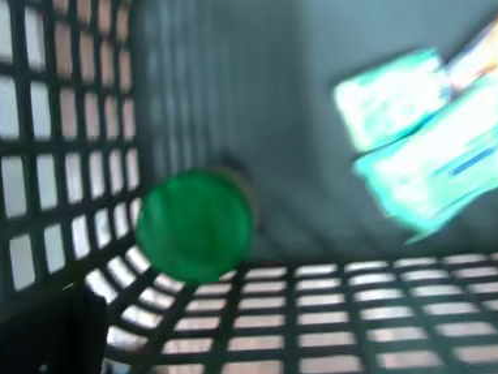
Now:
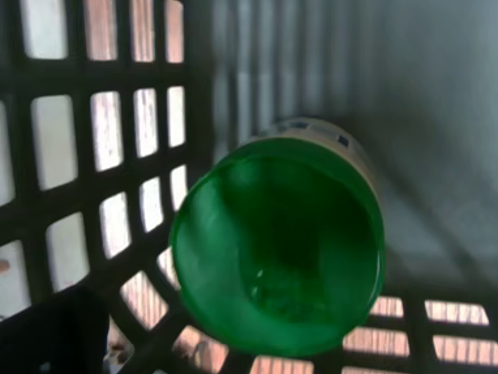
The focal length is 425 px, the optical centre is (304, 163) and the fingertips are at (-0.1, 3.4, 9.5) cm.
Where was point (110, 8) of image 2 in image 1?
[95, 109]
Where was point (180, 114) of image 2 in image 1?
[135, 166]
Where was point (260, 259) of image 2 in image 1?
[185, 232]
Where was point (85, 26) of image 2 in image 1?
[84, 119]
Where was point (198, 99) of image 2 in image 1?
[144, 158]
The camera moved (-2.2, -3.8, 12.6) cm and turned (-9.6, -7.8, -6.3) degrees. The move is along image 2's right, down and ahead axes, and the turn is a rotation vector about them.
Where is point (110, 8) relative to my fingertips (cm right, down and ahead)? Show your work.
Same point in image 1: (95, 109)
Lens distortion: small
Without the rotation = (95, 109) rotated by (9.6, 7.8, 6.3) degrees = (167, 20)
Disparity in x = 167 - 110 = 57 px
Pixels from centre = 167 - 304 = -137 px
Depth = (focal length * move right - pixels from centre * move ahead) / disparity = (425 * (-2.2) - (-137) * 12.6) / 57 = (-935 - (-1726.2)) / 57 = 791.2 / 57 = 13.9 cm
Right of the camera = (x - centre x) * depth / focal length = (110 - 304) * 13.9 / 425 = -6.3 cm
Down from the camera = (y - centre y) * depth / focal length = (8 - 163) * 13.9 / 425 = -5.1 cm
Offset = (right, down, depth) - fingertips = (-6.3, -5.1, 13.9) - (-0.1, 3.4, 9.5) = (-6.2, -8.5, 4.4) cm
Would the fingertips close on that exact spot? no
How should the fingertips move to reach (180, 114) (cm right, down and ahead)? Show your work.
Same point in image 1: (135, 166)
Lens distortion: small
Without the rotation = (135, 166) rotated by (9.6, 7.8, 6.3) degrees = (201, 81)
Disparity in y = 81 - 114 = -33 px
Pixels from centre = 81 - 163 = -82 px
Depth = (focal length * move down - pixels from centre * move ahead) / disparity = (425 * (-3.8) - (-82) * 12.6) / (-33) = (-1615 - (-1033.2)) / (-33) = -581.8 / (-33) = 17.6 cm
Right of the camera = (x - centre x) * depth / focal length = (180 - 304) * 17.6 / 425 = -5.1 cm
Down from the camera = (y - centre y) * depth / focal length = (114 - 163) * 17.6 / 425 = -2.0 cm
Offset = (right, down, depth) - fingertips = (-5.1, -2.0, 17.6) - (-0.1, 3.4, 9.5) = (-5.0, -5.4, 8.1) cm
Would the fingertips close on that exact spot? no
